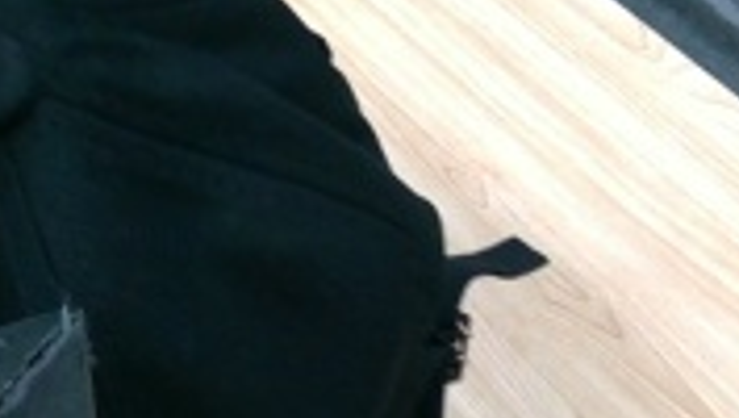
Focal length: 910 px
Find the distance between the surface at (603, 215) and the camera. Somewhere near 48.7 cm.
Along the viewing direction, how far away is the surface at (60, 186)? Estimated at 15.3 cm.
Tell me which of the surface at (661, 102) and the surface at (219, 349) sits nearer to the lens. The surface at (219, 349) is closer.
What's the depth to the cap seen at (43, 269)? About 15.1 cm from the camera.
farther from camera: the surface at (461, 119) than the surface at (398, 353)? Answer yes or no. Yes
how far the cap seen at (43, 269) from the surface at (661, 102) They're about 46.2 cm apart.
